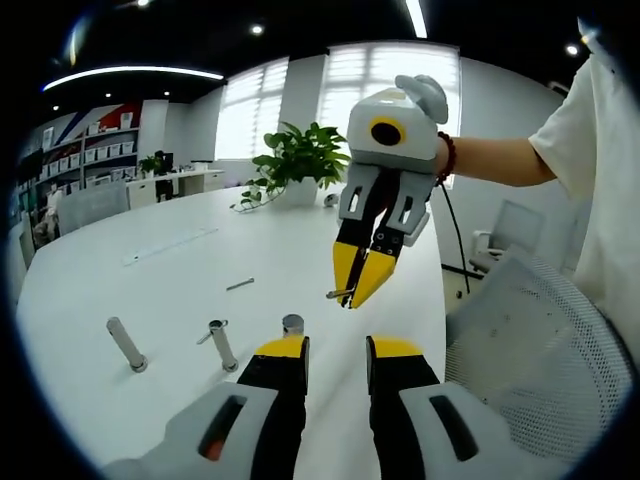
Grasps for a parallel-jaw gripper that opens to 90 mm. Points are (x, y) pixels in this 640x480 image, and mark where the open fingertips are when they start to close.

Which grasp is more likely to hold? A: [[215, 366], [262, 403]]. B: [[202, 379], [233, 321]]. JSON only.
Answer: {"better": "B", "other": "misses"}

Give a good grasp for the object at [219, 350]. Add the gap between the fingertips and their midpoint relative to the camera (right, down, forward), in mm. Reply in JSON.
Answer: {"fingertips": [[194, 358], [243, 337]], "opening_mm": 56, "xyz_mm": [-109, 98, 161]}

